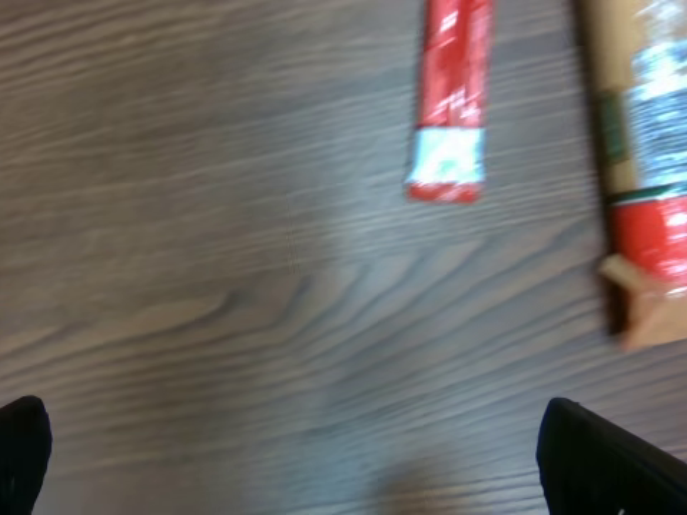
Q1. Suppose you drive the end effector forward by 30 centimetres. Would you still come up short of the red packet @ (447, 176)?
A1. no

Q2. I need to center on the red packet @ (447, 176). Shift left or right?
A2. right

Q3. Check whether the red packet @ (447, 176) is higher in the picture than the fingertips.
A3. yes

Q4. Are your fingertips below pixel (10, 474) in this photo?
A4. no

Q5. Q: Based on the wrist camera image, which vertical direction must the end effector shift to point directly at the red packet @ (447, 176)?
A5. up

